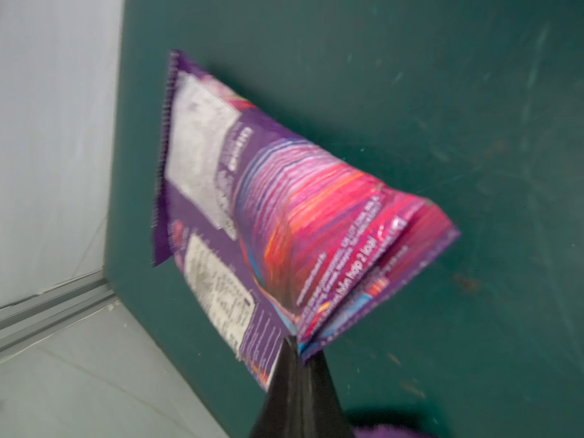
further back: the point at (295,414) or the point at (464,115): The point at (464,115)
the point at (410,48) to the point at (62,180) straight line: 28 centimeters
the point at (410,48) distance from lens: 9 centimeters
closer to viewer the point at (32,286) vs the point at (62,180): The point at (62,180)
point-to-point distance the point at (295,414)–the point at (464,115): 11 centimeters
